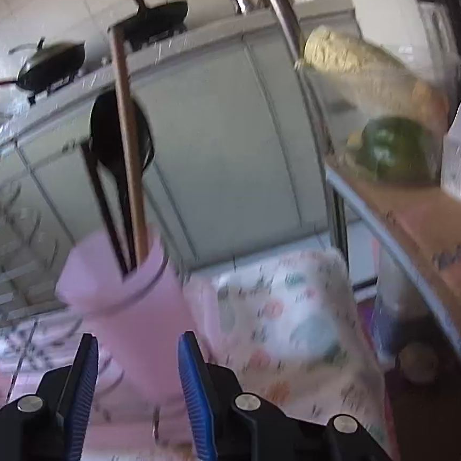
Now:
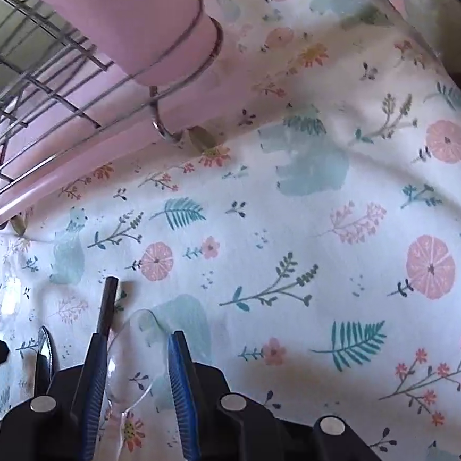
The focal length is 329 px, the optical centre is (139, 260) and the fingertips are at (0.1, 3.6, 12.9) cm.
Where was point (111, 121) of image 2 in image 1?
[121, 421]
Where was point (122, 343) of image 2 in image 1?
out of view
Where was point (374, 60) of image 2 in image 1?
[321, 403]
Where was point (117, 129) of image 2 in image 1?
[123, 426]
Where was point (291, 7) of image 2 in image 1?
[276, 329]
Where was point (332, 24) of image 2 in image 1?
[301, 361]
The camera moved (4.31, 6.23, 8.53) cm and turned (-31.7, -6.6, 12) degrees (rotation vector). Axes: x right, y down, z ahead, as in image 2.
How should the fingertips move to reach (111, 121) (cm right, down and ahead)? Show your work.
In image 1: (121, 421)
Lens distortion: too large to triangulate
Depth by eye ≈ 18.2 cm
Right of the camera ≈ -1.7 cm
Down from the camera ≈ -8.3 cm
From the fingertips = (right, down, depth) − fingertips = (-1.7, -8.3, 18.2) − (0.1, 3.6, 12.9) = (-1.8, -11.9, 5.3) cm
Is that point where the fingertips would close? no
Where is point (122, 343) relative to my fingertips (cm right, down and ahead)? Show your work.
In image 1: out of view, so can't triangulate
Depth by eye ≈ 17.2 cm
Right of the camera ≈ -0.9 cm
Down from the camera ≈ 4.5 cm
From the fingertips = (right, down, depth) − fingertips = (-0.9, 4.5, 17.2) − (0.1, 3.6, 12.9) = (-1.0, 0.9, 4.3) cm
Is that point where the fingertips would close? no
